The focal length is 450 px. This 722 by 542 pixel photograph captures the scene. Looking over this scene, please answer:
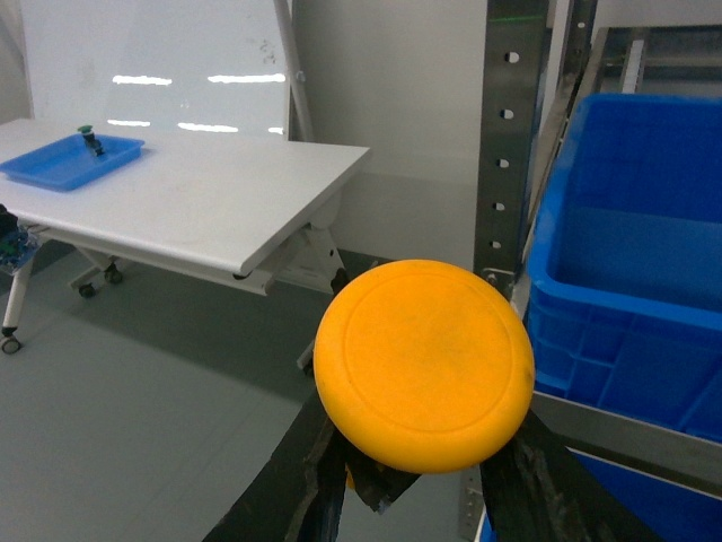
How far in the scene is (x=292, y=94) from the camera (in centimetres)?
110.5

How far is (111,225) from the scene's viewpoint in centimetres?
89.1

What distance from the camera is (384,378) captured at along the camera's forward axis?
7.1 centimetres

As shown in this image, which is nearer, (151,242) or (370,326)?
(370,326)

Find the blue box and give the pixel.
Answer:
(632, 260)

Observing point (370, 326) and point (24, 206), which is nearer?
point (370, 326)

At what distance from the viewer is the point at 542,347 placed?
1.274ft

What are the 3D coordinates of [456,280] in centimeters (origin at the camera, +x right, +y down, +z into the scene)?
(1.6, 0.0, 8.2)

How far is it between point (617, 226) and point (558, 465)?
61.1 centimetres

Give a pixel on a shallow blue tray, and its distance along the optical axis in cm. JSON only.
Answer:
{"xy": [70, 157], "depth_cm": 124.2}

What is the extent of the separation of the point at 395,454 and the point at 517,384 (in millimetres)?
23

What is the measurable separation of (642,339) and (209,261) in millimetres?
637

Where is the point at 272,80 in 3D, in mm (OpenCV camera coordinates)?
(-238, -495, 1119)

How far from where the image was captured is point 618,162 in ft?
1.86

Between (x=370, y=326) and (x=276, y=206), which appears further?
(x=276, y=206)

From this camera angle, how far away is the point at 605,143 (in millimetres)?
555

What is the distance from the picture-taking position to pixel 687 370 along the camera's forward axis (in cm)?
34.6

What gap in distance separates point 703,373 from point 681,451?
9.3cm

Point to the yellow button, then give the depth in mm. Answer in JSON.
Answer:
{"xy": [422, 361], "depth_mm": 73}

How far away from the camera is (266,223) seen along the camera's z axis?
82.4 centimetres
